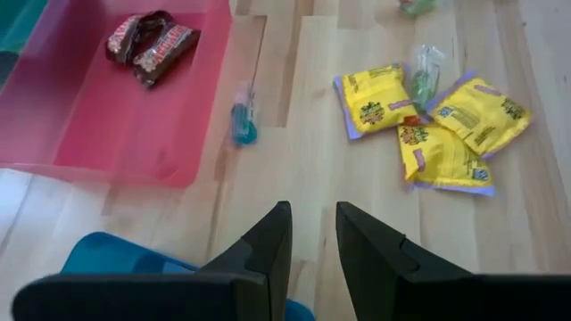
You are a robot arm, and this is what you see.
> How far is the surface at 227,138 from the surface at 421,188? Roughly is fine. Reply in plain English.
The distance from the surface at 227,138 to the surface at 421,188 is 20cm.
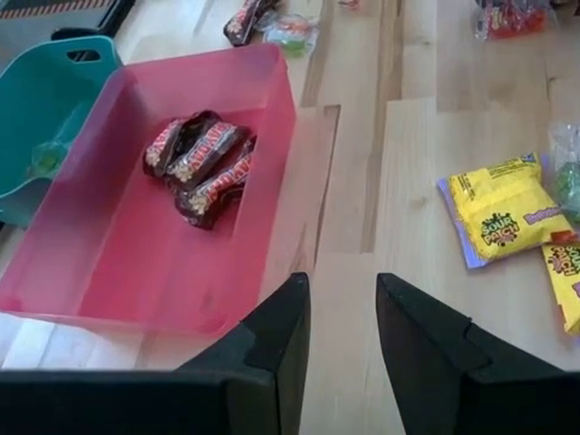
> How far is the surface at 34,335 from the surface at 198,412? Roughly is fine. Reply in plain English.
The distance from the surface at 34,335 to the surface at 198,412 is 39cm.
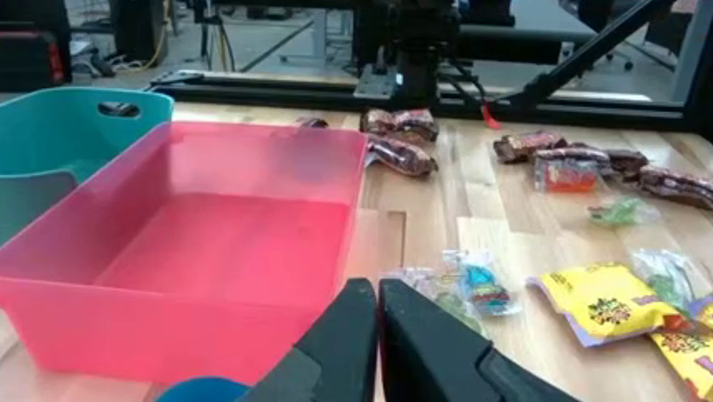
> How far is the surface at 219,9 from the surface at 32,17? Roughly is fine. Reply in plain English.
The distance from the surface at 219,9 to the surface at 32,17 is 349cm.
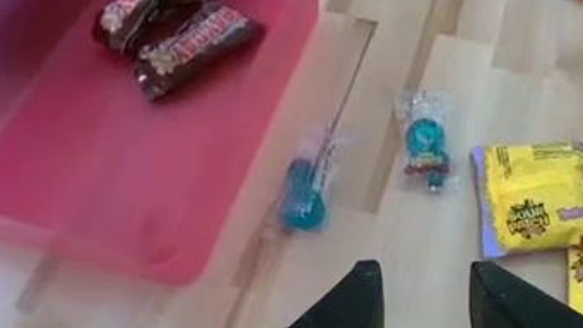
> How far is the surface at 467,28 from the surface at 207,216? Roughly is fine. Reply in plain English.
The distance from the surface at 467,28 to the surface at 207,216 is 23cm.
